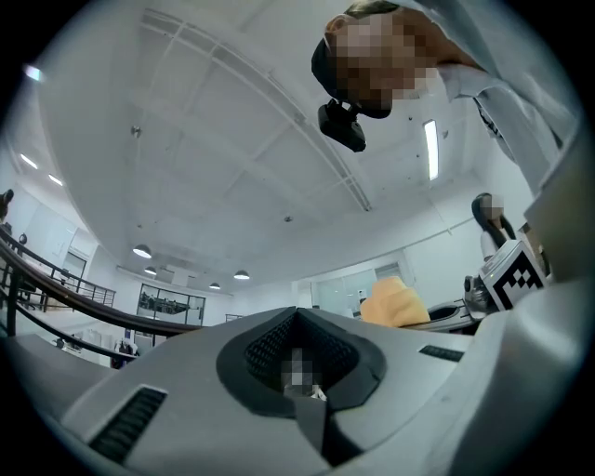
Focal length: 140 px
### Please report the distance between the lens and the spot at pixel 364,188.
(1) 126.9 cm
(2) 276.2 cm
(2)

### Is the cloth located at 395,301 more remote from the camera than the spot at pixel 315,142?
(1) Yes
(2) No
(2)

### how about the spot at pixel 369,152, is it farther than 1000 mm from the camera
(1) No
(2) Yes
(2)

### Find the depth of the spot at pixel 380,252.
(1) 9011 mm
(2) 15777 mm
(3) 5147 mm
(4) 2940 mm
(4)

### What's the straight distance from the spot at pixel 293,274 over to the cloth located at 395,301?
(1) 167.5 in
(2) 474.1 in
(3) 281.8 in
(1)

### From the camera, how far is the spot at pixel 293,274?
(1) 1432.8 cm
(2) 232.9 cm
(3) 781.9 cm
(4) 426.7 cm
(4)

